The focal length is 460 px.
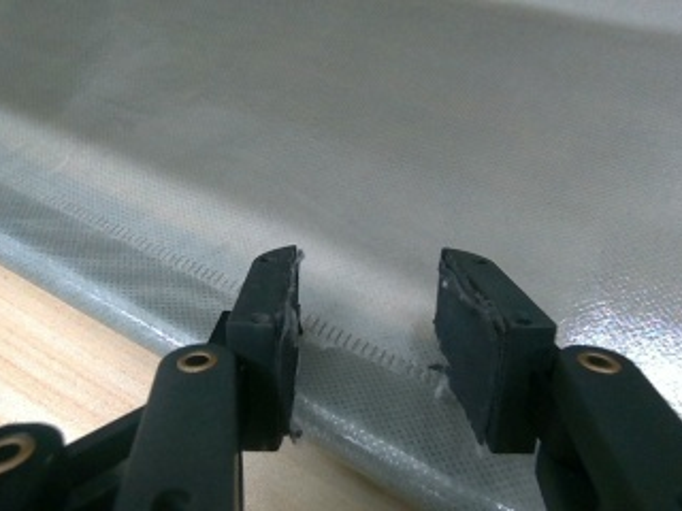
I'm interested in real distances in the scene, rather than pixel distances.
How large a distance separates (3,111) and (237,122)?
93mm

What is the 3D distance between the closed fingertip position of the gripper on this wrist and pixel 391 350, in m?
0.021

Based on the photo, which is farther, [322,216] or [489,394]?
[322,216]

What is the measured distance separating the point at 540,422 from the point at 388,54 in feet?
0.471

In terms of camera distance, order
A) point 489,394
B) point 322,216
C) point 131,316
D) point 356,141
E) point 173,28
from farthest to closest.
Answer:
point 173,28 > point 356,141 > point 322,216 > point 131,316 > point 489,394

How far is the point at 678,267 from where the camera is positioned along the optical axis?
0.103 m

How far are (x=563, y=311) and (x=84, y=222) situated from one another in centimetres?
12.7

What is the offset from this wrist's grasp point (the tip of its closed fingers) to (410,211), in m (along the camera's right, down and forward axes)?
(0.012, -0.018, 0.008)

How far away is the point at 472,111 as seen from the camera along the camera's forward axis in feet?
0.492

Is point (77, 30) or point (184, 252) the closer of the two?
point (184, 252)

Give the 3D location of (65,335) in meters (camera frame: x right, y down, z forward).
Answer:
(-0.070, 0.020, 0.115)

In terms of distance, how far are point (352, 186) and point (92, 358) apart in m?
0.079

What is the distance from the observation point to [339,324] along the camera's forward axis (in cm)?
10.0

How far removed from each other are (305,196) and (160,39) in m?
0.113

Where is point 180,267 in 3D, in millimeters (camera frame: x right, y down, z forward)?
(-41, 3, 116)

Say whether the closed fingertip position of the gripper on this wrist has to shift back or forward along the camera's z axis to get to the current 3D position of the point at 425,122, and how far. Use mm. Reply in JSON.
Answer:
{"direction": "forward", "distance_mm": 36}

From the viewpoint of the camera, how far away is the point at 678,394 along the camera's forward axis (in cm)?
9.1

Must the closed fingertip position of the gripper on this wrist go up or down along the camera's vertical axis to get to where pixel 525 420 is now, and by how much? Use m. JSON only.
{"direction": "down", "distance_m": 0.019}

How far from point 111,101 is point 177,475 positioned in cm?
16.0

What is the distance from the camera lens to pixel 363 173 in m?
0.133

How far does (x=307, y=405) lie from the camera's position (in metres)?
0.091

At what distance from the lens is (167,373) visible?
0.064m

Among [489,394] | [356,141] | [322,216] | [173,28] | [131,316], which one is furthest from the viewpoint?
[173,28]

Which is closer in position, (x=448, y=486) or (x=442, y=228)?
(x=448, y=486)

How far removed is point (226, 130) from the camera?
155 millimetres

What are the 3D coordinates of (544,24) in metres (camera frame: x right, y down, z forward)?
(0.078, -0.088, 0.178)

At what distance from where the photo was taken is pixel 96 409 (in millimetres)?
105
